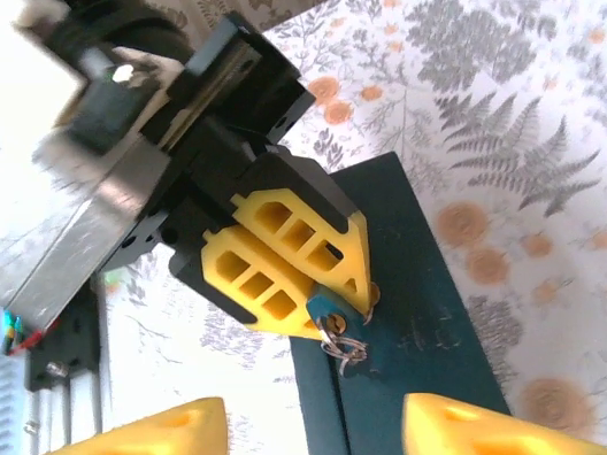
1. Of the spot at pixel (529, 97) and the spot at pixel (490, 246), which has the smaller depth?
The spot at pixel (490, 246).
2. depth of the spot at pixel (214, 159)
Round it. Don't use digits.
Six inches.
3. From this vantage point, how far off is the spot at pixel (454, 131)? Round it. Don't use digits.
Sixteen inches.
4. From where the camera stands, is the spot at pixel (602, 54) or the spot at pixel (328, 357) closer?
The spot at pixel (328, 357).
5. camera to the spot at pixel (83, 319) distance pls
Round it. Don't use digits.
Sixteen inches.
